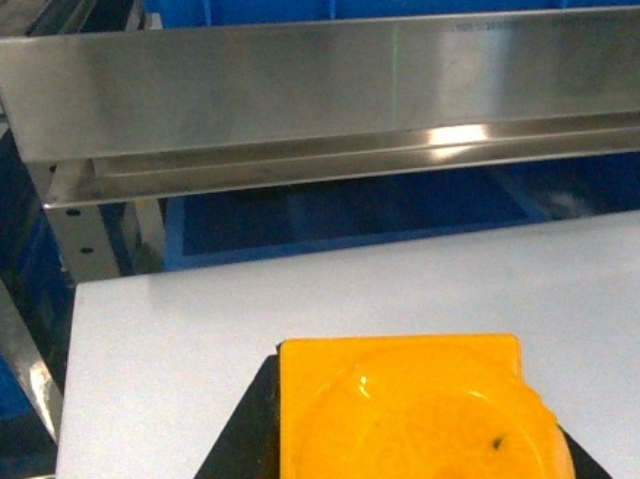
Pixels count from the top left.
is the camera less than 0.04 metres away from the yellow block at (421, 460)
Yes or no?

No.

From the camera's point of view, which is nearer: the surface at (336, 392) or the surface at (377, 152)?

surface at (336, 392)

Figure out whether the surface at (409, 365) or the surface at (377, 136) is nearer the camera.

surface at (409, 365)

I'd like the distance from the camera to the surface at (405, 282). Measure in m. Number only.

0.424

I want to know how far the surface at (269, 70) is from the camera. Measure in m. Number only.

0.323

